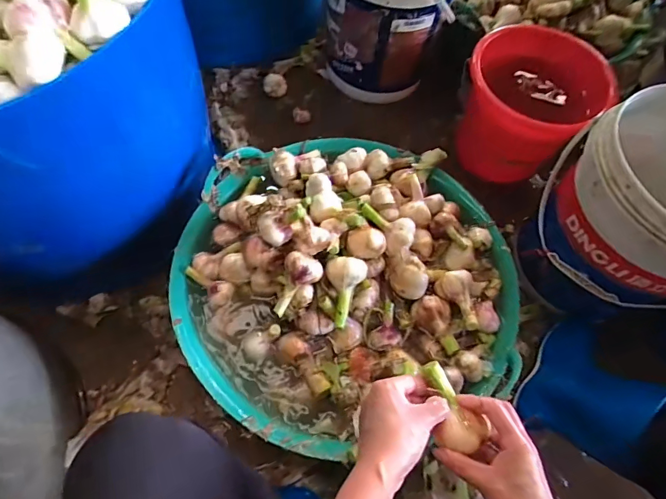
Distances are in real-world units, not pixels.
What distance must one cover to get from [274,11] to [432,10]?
40.7 centimetres

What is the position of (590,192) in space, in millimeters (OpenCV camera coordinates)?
(384, -86, 604)

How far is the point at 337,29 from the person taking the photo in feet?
2.967

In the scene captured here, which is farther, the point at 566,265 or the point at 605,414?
the point at 566,265

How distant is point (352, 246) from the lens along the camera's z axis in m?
0.607

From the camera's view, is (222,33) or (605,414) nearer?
(605,414)

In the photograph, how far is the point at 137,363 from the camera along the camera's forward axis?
0.724m

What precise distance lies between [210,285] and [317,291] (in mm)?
171

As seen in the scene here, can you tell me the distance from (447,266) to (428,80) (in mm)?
587

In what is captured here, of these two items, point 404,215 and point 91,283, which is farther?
point 91,283

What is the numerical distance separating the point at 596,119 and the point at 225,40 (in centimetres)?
83.8

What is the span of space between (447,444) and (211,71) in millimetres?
992

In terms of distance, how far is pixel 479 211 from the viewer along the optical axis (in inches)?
27.91

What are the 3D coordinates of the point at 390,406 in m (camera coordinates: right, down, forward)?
(0.054, 0.146, 0.378)

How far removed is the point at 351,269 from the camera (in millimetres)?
589

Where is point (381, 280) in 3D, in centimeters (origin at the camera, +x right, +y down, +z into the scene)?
(7.9, 5.0, 65.6)

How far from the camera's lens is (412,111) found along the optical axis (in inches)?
41.40

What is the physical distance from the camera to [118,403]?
68.3cm

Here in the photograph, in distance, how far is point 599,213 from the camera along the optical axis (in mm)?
597

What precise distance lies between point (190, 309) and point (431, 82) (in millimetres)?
805

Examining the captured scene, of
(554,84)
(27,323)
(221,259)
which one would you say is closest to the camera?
(221,259)

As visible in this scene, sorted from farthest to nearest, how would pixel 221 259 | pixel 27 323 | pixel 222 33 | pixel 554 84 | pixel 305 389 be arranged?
pixel 222 33 > pixel 554 84 > pixel 27 323 > pixel 221 259 > pixel 305 389

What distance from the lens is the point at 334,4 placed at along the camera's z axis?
864mm
